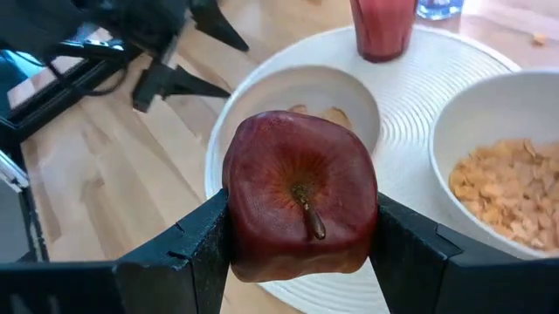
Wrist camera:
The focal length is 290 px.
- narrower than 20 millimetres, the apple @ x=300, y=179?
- No.
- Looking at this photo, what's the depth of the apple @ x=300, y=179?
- Roughly 93 millimetres.
